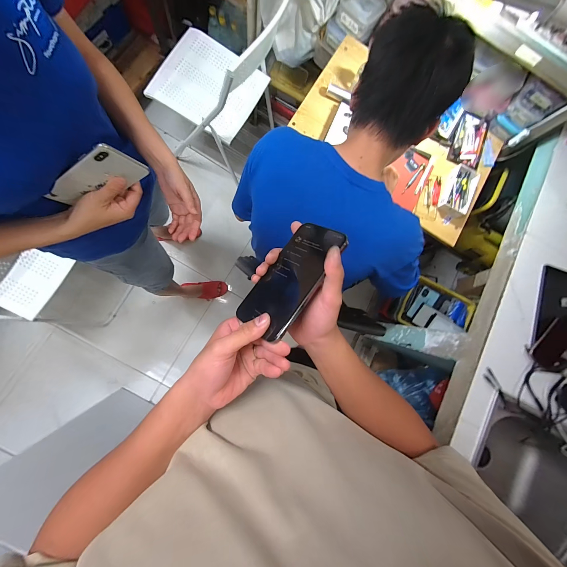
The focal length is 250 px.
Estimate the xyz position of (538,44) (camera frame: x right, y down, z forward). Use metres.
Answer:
(0.611, -0.572, 0.604)

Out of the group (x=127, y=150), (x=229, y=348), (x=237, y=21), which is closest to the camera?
(x=229, y=348)

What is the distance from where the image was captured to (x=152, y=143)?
0.466 metres

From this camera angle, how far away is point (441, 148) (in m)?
0.820

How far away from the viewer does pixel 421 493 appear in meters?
0.229

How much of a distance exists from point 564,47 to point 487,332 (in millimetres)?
729

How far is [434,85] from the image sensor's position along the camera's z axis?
1.341ft

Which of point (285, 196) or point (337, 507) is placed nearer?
point (337, 507)

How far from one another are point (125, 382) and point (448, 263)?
1.889 metres

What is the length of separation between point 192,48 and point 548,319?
1535 millimetres

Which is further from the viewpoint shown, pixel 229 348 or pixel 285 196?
pixel 285 196

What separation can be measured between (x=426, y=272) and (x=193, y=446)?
1.562m

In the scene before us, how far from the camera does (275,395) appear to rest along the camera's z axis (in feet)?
1.147

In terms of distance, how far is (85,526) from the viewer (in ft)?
0.872

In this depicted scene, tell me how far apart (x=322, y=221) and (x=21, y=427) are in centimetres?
174.0

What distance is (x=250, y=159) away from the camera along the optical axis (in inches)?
22.68

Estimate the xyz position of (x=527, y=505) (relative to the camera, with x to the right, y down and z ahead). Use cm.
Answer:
(70.4, 63.9, 72.7)

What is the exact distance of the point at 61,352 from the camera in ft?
4.148

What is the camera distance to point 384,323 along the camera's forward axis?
1.228 meters

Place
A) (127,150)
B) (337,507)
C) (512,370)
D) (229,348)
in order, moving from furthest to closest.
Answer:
(512,370), (127,150), (229,348), (337,507)

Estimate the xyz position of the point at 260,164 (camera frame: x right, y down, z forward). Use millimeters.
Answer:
(-48, -254, 538)

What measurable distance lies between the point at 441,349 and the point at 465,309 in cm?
37.5
